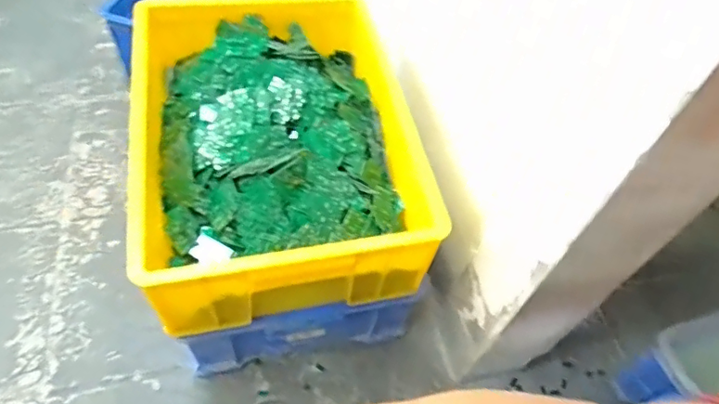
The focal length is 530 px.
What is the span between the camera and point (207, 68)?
29.21 inches

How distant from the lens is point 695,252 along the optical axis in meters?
1.02

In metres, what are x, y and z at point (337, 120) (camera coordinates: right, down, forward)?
(-0.031, -0.115, 0.744)

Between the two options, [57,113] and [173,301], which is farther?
[57,113]

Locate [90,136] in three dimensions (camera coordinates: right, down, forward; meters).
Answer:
(-0.558, -0.137, 1.109)

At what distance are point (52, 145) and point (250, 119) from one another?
1.966 ft

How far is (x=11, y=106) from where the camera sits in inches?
44.59

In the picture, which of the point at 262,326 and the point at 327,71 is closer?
the point at 262,326

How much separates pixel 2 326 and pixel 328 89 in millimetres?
639

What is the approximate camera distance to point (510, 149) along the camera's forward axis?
2167 millimetres

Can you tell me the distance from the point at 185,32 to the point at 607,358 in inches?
33.88

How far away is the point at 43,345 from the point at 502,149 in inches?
69.83

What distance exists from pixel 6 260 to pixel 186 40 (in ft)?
1.62

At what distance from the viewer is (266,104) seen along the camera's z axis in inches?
27.53

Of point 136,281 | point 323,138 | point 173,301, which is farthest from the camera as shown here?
point 323,138

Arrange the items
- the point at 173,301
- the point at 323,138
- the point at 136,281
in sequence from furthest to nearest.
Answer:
the point at 323,138
the point at 173,301
the point at 136,281

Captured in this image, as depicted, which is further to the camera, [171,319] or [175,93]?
[175,93]

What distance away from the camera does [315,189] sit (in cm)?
66.7

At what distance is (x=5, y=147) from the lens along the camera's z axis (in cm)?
106.1

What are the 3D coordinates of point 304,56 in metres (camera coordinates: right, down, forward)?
(-0.083, -0.220, 0.801)

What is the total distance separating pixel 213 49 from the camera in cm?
76.3

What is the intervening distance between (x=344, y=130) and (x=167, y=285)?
304 mm

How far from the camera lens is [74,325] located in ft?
2.82
